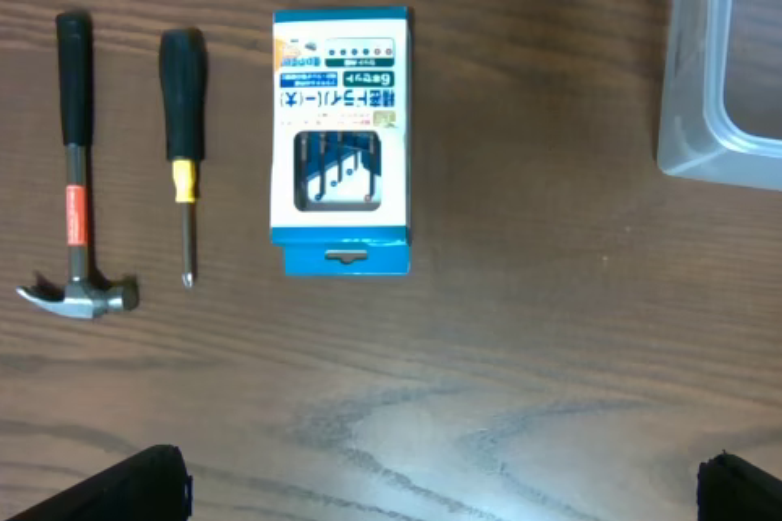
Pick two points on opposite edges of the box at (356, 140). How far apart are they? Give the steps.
Physical span: about 7.5 cm
Edges: (274, 140), (408, 141)
Apparent span = sqrt((408 - 274)^2 + (141 - 140)^2) = 134 px
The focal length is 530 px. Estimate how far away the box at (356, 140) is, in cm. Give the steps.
Distance from the camera = focal length * physical span / apparent span = 530 * 7.5 / 134 = 29.7 cm
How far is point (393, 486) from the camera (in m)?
0.310
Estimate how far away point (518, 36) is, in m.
0.311
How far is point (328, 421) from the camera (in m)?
0.313
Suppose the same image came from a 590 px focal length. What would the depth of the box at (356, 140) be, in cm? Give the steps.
Distance from the camera = focal length * physical span / apparent span = 590 * 7.5 / 134 = 33.0 cm
